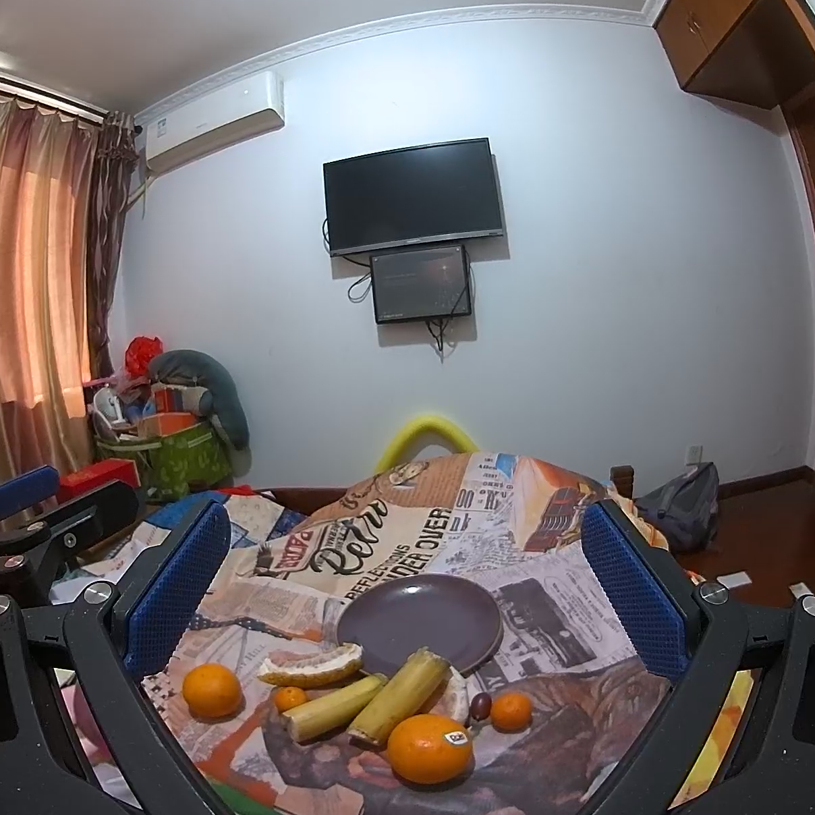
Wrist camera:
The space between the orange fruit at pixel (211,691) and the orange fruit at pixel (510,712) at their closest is 237 mm.
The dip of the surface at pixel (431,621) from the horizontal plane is 10 deg.
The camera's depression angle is 10 deg.
